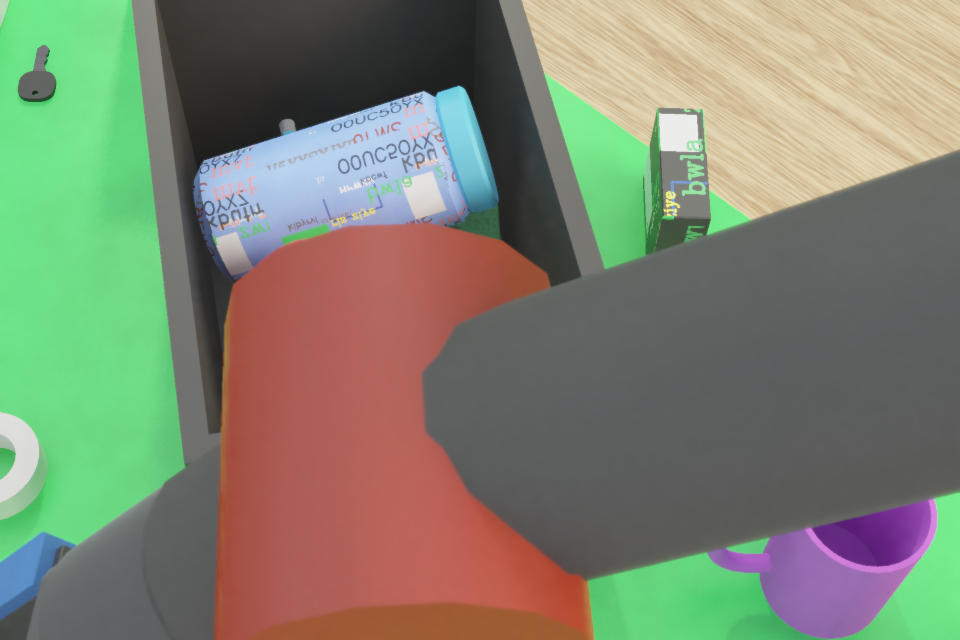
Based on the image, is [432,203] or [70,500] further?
[70,500]

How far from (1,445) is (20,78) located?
269 mm

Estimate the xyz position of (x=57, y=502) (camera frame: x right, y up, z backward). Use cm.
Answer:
(-23.0, -9.9, -76.5)

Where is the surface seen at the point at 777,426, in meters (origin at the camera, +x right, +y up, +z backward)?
(0.066, -0.023, -0.309)

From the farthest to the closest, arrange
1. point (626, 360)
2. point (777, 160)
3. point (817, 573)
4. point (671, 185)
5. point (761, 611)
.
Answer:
point (777, 160)
point (671, 185)
point (761, 611)
point (817, 573)
point (626, 360)

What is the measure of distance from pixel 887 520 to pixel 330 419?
458 millimetres

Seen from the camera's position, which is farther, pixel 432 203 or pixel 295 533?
pixel 432 203

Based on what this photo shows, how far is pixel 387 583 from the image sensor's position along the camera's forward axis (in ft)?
1.064

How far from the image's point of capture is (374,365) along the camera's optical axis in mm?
355

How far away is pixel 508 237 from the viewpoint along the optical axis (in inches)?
32.87

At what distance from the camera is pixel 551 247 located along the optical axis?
2.320 ft

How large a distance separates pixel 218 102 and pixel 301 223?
17.6cm

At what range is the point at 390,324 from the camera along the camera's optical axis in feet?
1.185

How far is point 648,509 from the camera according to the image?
0.327 m

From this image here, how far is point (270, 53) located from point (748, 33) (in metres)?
1.436

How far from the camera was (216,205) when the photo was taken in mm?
695

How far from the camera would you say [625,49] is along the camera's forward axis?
6.865ft
